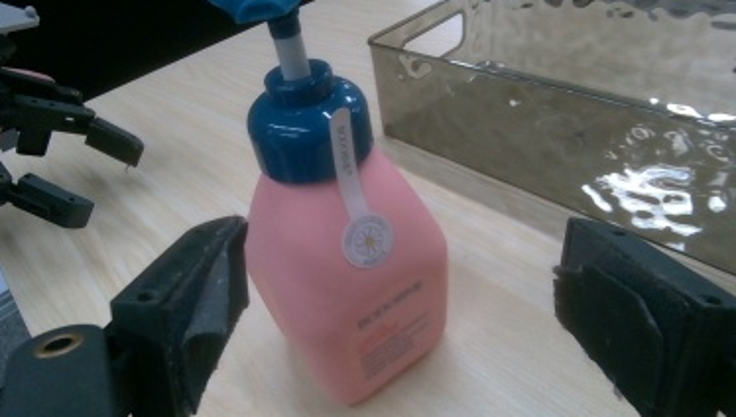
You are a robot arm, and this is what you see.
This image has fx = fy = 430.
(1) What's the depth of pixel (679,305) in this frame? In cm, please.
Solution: 6.6 cm.
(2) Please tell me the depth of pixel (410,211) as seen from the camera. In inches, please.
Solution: 5.8 in.
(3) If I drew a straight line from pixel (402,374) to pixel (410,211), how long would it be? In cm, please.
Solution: 9.1 cm.
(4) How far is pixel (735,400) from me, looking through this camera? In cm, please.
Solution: 6.4 cm.
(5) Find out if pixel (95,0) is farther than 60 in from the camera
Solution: No.
